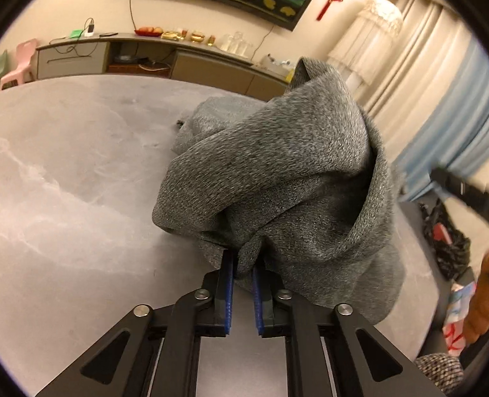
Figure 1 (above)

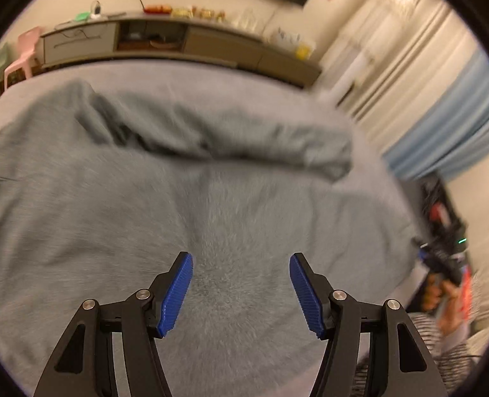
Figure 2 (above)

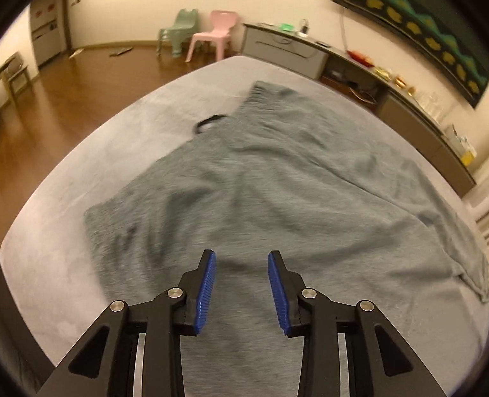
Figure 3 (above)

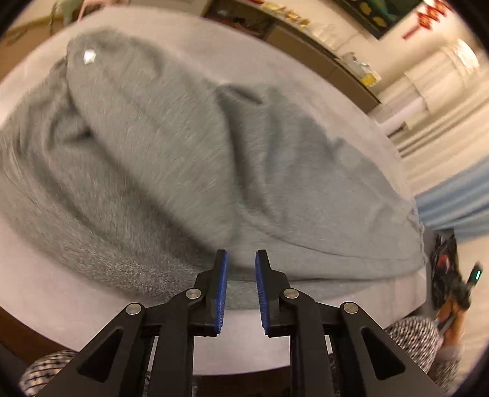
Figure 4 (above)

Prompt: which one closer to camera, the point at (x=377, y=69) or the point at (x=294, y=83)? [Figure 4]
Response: the point at (x=294, y=83)

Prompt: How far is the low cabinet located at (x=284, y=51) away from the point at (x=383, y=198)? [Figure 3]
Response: 133.3 cm

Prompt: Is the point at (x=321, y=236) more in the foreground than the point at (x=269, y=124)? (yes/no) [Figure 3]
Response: yes

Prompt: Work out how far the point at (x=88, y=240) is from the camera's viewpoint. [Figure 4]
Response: 12.9 cm

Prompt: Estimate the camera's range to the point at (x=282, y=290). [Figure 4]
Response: 8.0 cm

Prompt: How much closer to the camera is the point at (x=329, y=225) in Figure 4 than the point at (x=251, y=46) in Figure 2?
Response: 87.0 cm

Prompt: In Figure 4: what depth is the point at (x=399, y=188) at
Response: 52.3 cm

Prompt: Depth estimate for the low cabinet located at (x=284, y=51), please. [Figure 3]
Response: 108.2 cm

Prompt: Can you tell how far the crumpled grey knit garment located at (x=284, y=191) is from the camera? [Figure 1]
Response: 8.5 cm

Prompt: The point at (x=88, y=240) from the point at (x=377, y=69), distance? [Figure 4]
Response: 227.3 cm

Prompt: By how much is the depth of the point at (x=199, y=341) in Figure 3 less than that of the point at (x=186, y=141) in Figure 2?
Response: 15.6 cm

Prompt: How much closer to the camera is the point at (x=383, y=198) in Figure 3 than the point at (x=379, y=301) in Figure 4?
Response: 4.1 cm

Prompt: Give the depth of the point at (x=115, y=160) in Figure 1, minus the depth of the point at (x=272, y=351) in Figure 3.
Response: 5.1 cm

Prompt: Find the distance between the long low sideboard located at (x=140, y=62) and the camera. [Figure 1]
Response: 103.1 cm

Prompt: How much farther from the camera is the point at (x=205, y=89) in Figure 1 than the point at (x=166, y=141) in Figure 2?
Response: 13.5 cm

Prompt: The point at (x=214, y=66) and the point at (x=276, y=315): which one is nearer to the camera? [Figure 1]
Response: the point at (x=276, y=315)

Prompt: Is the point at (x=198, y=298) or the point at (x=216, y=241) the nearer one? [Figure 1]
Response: the point at (x=198, y=298)

